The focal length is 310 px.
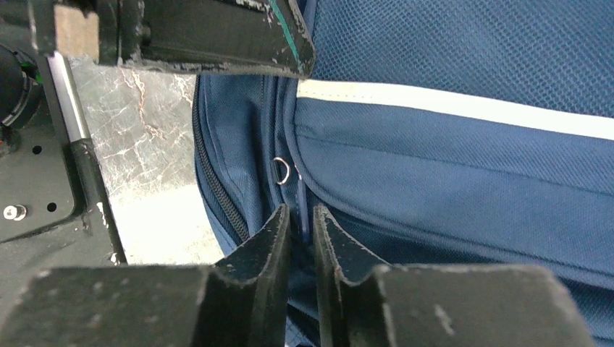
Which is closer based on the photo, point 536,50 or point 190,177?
point 536,50

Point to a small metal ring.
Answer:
(282,170)

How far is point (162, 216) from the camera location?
20.6cm

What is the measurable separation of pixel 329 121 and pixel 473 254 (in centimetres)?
8.5

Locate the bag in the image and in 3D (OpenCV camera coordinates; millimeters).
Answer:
[463,181], at (65, 3, 128)

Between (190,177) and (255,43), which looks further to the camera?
(190,177)

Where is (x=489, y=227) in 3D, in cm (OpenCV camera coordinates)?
(7.6, 2.2, 12.8)

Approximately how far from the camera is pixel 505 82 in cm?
12.2

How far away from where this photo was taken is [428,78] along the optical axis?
129 millimetres

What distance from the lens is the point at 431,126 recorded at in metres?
0.13

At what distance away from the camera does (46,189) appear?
0.20 meters

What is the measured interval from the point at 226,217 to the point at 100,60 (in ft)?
0.33

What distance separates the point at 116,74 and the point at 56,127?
53mm

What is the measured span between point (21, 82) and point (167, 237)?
0.13 meters

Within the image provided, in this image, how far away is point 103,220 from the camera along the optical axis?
0.20 metres

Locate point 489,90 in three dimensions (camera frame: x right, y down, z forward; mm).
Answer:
(73, -34, 123)

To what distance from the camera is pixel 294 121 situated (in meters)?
0.14

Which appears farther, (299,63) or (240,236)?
(240,236)

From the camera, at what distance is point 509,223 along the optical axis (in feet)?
0.41
